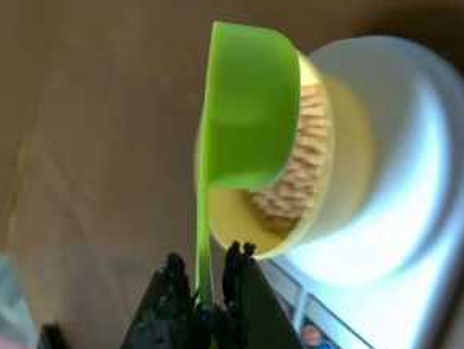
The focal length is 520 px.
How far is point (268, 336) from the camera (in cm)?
6.6
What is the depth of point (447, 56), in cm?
29.0
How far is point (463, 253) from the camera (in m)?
0.253
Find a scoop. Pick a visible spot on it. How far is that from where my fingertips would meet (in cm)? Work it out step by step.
Where the fingertips would meet: at (192, 309), depth ≈ 9.5 cm
Scoop: at (253, 74), depth ≈ 12.5 cm
Ahead = object depth − fingertip depth = 12.5 − 9.5 = 3.0 cm
Right of the fingertips ≈ 1.5 cm
Down from the fingertips ≈ -4.6 cm
Straight-line distance = √(ahead² + right² + down²) = √(3.0² + 1.5² + (-4.6)²) = 5.7 cm
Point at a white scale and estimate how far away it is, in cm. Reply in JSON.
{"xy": [364, 282], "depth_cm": 28.0}
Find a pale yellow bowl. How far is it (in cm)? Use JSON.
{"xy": [346, 172], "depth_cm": 25.3}
